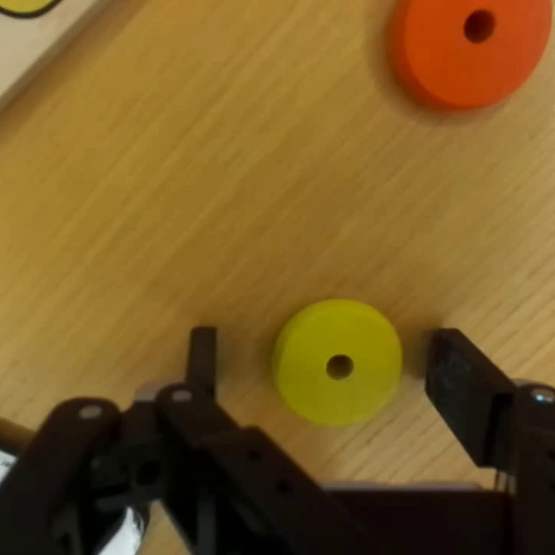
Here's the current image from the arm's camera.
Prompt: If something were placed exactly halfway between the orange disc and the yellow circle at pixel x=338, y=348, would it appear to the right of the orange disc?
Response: no

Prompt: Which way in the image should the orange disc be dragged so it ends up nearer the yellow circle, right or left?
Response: left

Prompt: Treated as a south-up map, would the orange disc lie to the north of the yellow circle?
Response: no

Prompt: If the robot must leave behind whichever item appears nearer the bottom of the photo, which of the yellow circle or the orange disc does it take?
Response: the orange disc

